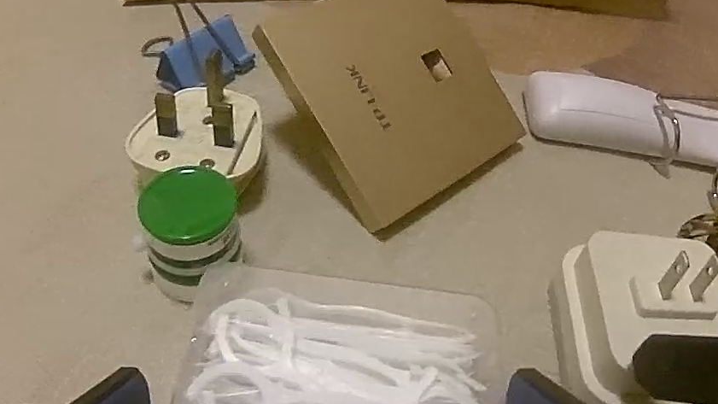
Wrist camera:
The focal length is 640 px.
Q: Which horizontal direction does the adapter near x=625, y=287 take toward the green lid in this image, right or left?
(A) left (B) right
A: A
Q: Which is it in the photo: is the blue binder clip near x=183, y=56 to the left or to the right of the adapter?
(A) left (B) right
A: A
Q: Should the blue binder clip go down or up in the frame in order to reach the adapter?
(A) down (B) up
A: A
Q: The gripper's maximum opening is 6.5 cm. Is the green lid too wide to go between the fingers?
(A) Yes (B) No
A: B
